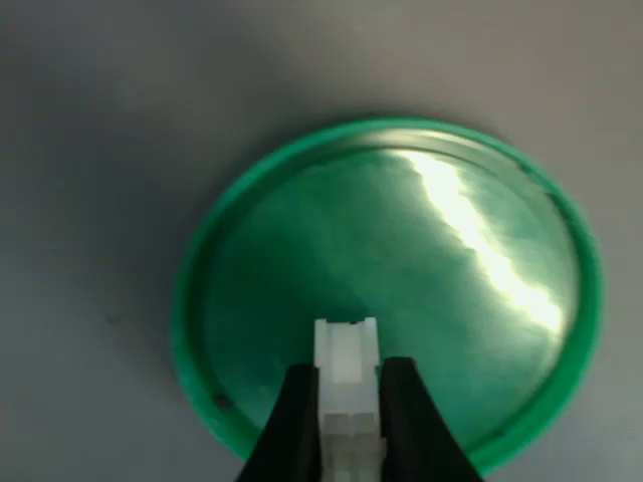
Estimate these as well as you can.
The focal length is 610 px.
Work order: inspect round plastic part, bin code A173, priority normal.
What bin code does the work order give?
A173

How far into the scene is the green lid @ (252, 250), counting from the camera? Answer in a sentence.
The depth is 12.4cm.

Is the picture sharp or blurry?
Somewhat blurry

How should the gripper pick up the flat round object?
Grip it gently by its raised rim

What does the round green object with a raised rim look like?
A plastic lid

